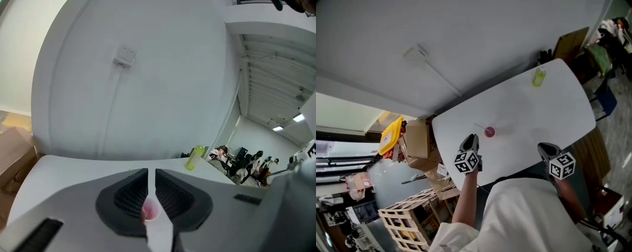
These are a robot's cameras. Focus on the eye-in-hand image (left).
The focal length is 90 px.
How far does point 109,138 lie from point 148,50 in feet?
1.644

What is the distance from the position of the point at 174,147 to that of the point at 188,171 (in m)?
0.309

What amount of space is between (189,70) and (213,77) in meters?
0.400

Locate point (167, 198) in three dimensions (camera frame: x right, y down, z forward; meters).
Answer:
(0.011, 0.076, 0.080)

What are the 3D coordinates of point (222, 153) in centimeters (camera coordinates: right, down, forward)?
(289.2, 118.6, 348.2)

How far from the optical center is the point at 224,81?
96.8 centimetres

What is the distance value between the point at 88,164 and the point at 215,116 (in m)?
1.443

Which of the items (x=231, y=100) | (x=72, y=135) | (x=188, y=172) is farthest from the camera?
(x=231, y=100)

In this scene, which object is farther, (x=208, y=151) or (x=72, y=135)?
(x=208, y=151)

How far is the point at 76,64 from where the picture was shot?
0.756 feet

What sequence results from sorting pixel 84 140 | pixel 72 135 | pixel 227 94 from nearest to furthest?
pixel 72 135 < pixel 84 140 < pixel 227 94

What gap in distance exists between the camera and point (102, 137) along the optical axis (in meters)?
0.422

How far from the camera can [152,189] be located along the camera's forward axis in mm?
354

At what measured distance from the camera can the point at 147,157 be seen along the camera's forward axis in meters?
0.688

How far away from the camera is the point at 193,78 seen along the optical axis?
0.622 meters

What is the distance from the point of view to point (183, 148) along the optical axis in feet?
3.181

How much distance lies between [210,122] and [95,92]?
128.6cm

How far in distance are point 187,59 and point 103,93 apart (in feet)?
1.842

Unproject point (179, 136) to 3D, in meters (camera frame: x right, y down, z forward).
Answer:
(0.202, 0.096, 0.822)

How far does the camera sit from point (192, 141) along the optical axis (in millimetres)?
1025

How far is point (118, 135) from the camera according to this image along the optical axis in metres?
0.471

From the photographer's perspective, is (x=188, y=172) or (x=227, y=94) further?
(x=227, y=94)

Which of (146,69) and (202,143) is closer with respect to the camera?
(146,69)
